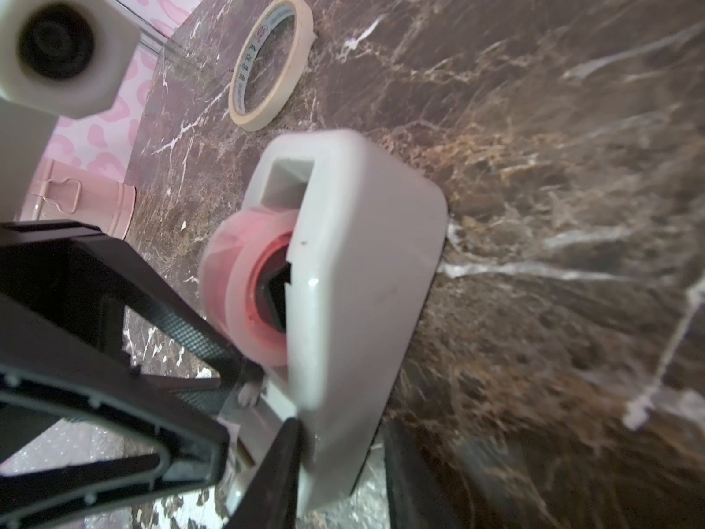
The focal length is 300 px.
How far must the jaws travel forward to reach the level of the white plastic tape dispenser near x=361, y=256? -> 1.1 centimetres in the pointing direction.
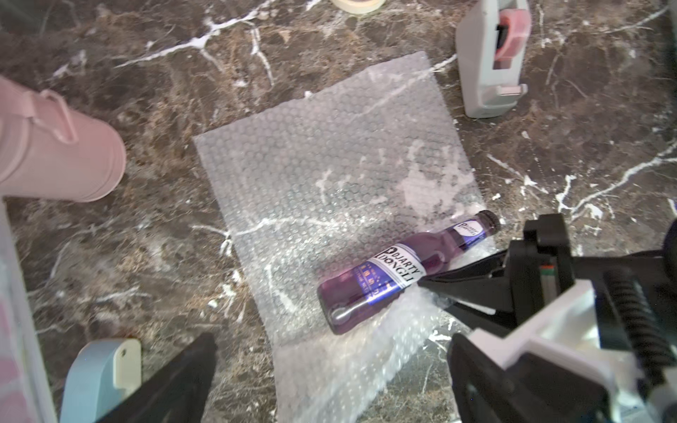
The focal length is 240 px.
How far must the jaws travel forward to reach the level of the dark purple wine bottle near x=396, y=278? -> 12.0 centimetres in the pointing direction.
